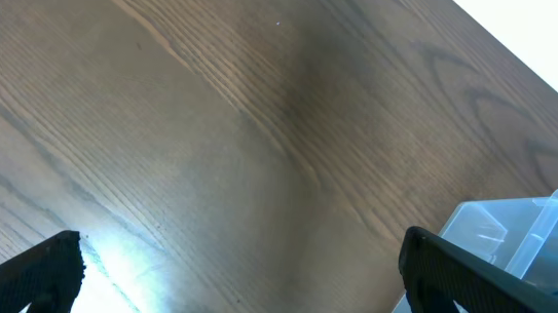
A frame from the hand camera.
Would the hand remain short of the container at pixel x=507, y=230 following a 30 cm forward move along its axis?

no

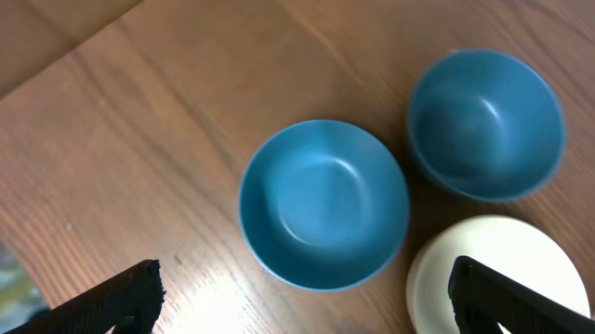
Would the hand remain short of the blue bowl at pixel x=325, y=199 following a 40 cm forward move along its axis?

no

